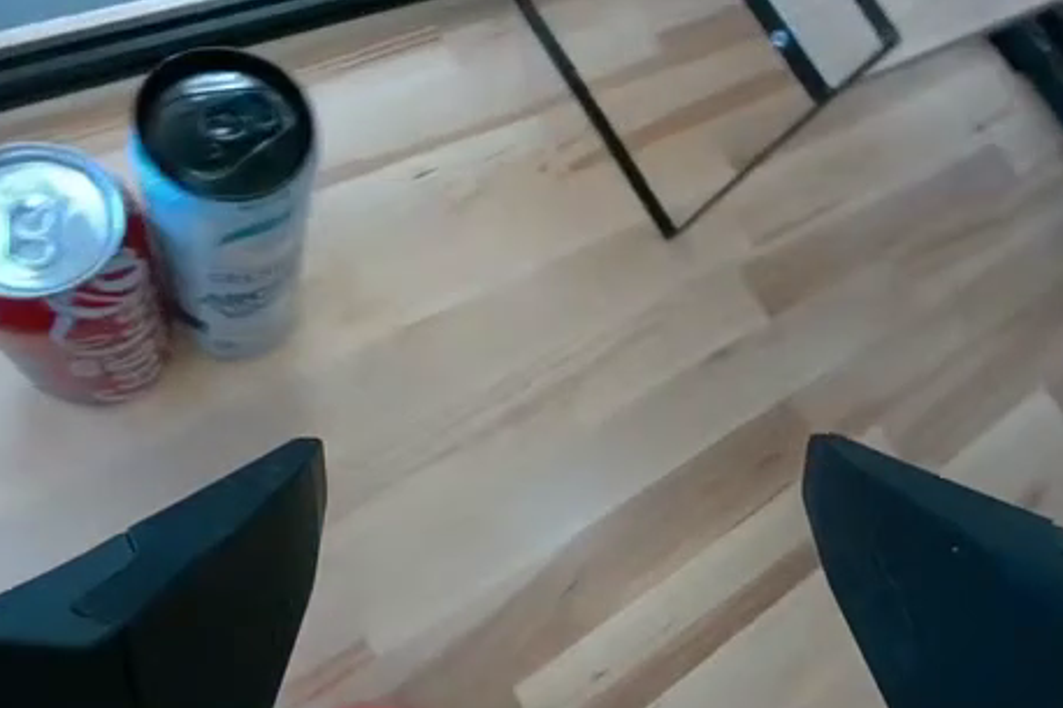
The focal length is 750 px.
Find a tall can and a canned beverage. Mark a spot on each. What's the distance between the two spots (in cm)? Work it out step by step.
Tall can: at (223, 117), depth ≈ 23.0 cm
Canned beverage: at (38, 235), depth ≈ 23.4 cm
Difference across the image ≈ 7.0 cm
Depth difference = 23.4 − 23.0 = 0.4 cm
Total distance = √(difference across the image² + depth difference²) = √(7.0² + 0.4²) = 7.0 cm
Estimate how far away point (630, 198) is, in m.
0.46
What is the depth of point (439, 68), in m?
0.45
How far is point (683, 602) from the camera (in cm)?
38.6
